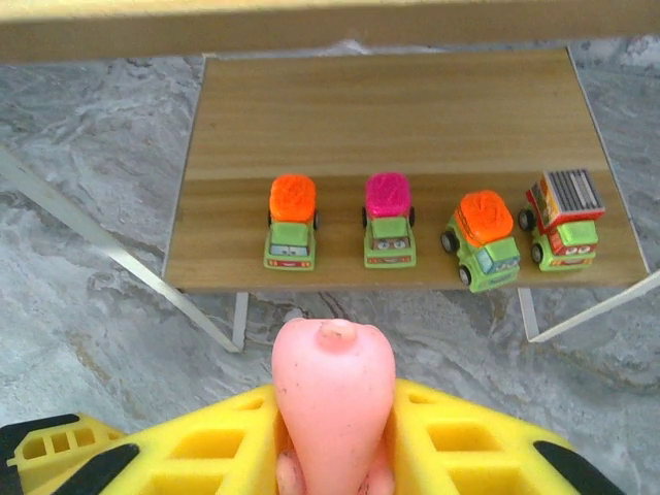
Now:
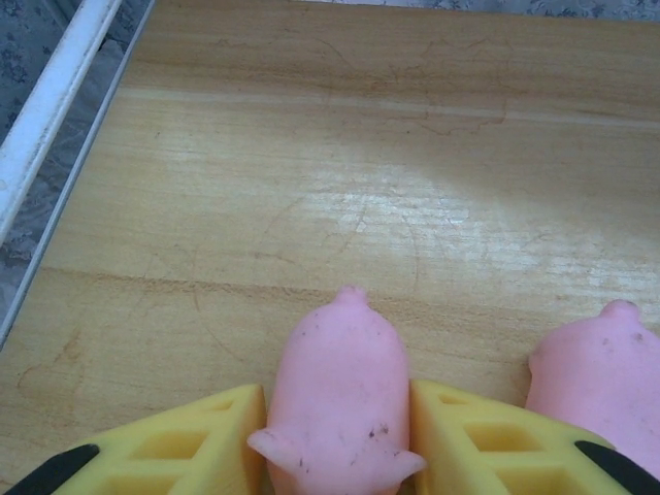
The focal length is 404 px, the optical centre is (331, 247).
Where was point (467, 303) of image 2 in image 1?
out of view
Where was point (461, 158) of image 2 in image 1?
out of view
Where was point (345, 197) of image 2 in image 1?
out of view
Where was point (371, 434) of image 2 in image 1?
out of view
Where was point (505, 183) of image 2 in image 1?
out of view
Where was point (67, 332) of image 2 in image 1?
out of view
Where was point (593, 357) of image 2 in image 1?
out of view
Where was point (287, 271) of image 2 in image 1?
out of view
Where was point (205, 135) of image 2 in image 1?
out of view
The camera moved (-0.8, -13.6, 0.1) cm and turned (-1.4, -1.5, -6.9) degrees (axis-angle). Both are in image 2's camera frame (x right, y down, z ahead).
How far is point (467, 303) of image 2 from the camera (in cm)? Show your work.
In image 1: out of view, so can't triangulate
Depth ≈ 11.1 cm
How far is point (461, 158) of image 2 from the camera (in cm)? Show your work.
In image 1: out of view, so can't triangulate
Depth ≈ 13.1 cm
